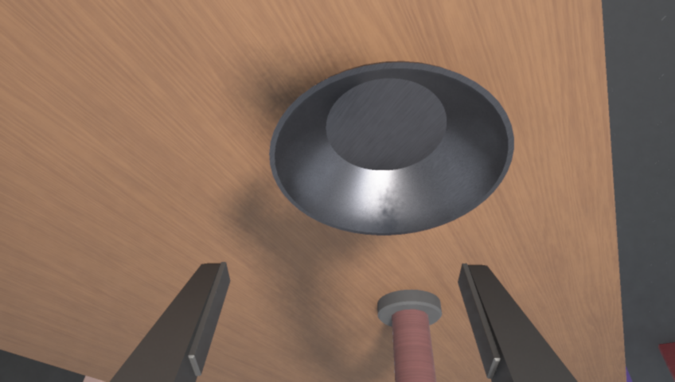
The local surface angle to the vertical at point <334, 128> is 90°.
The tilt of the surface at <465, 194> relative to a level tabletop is 56°.
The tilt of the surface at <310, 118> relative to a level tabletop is 47°.
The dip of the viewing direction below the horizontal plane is 41°.
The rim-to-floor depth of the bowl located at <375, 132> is 1.7 in.
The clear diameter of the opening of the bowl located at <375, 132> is 6.6 in.
